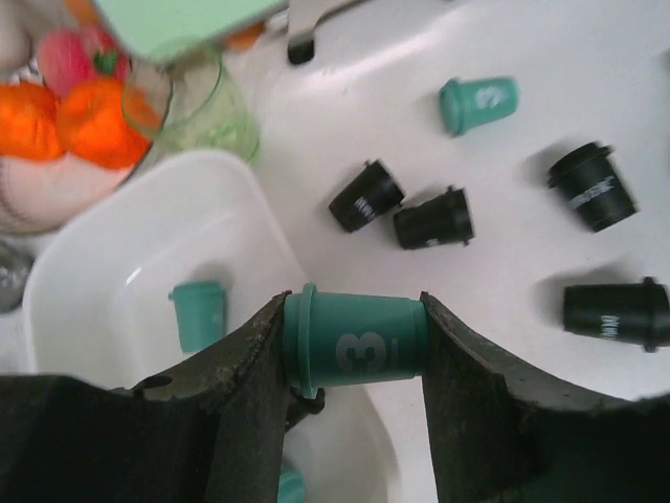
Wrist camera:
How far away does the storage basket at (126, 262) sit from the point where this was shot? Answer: Around 11.9 inches.
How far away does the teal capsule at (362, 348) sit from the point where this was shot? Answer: Around 4.7 inches.
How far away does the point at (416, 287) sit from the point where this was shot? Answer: Around 9.8 inches.
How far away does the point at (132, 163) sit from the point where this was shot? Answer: Around 12.9 inches.
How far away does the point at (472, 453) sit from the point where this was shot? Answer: Around 3.2 inches.
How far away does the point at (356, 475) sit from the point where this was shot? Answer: Around 8.7 inches.
